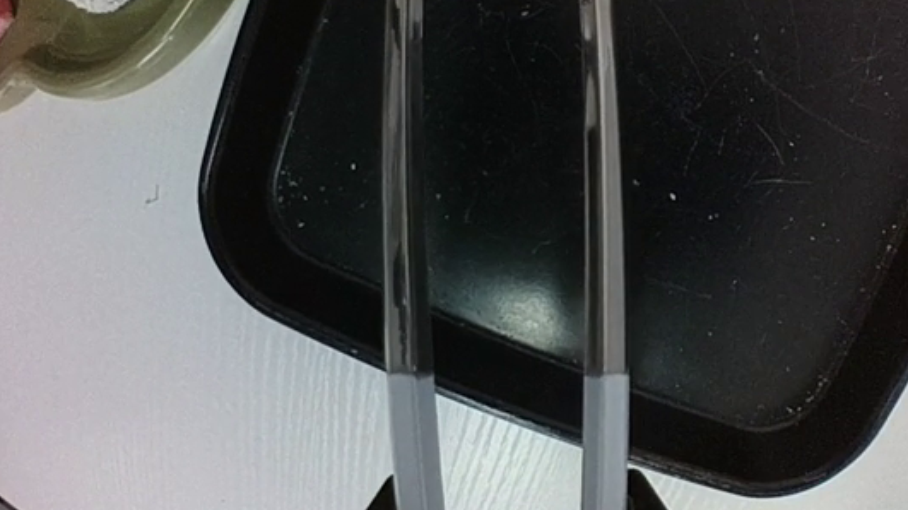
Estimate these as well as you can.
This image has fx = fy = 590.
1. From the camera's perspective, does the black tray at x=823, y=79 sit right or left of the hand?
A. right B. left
A
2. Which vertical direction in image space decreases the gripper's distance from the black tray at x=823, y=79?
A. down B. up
B
